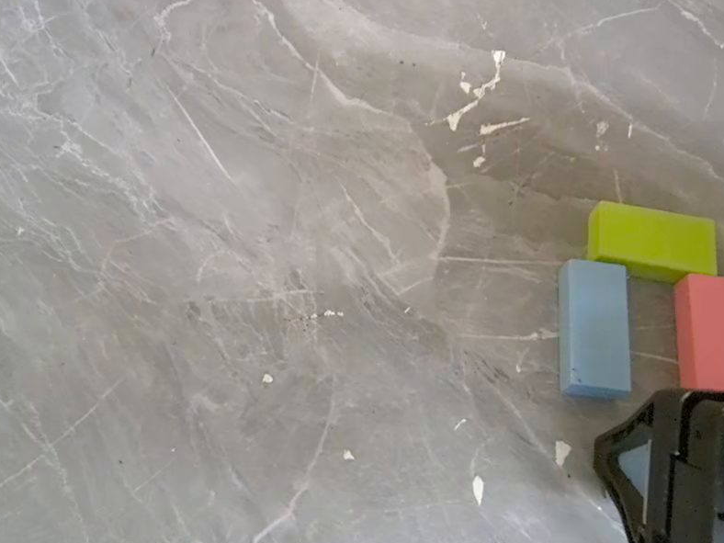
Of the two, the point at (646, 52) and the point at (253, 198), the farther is the point at (646, 52).
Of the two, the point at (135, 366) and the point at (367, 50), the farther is the point at (367, 50).
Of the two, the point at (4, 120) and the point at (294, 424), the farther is the point at (4, 120).
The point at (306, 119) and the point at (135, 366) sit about 0.152 m from each other.
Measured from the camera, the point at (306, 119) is 0.344 m away.
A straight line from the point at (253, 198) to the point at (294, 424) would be 0.112 m long.
